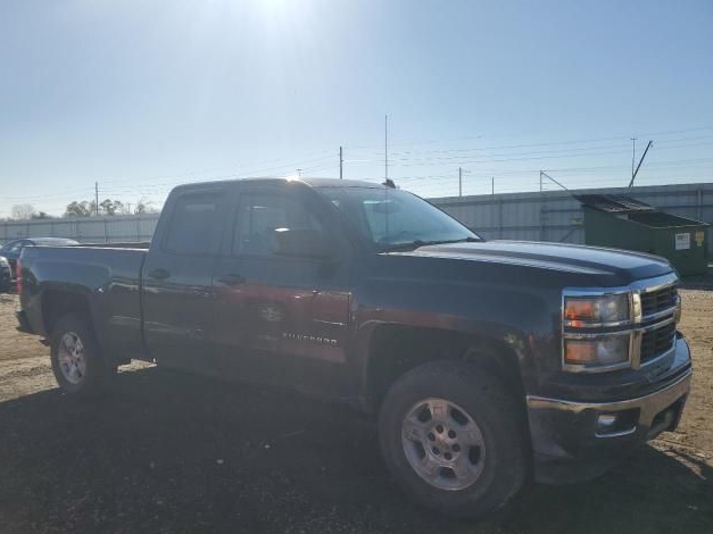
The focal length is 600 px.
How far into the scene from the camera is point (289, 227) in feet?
13.8

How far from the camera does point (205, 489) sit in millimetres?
3700

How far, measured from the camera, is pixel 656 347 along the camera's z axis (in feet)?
10.7

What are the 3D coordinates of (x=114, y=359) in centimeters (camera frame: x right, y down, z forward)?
(-218, 84, 539)

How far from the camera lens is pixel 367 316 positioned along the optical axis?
3523 mm

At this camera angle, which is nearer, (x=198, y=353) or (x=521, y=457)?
(x=521, y=457)

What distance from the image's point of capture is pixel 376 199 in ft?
14.7

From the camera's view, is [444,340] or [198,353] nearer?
[444,340]

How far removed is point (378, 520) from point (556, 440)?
1089 millimetres

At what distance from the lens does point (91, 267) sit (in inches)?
211

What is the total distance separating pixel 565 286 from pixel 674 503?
5.01ft

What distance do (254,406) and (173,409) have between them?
699mm

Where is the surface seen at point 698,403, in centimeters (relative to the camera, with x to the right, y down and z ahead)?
(285, 114, 496)

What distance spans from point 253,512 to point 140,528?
61 cm

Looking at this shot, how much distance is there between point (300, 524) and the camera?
327 cm

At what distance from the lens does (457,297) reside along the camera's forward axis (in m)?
3.20

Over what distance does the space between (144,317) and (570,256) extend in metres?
3.32

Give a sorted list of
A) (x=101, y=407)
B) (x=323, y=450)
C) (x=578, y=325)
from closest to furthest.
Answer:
(x=578, y=325) → (x=323, y=450) → (x=101, y=407)

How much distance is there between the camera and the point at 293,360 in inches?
155

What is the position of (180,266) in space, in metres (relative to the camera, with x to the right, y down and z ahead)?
(-1.36, 0.00, 4.63)

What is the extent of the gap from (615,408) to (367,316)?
1404 mm

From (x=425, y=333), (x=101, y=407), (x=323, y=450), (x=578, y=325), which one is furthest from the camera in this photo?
(x=101, y=407)
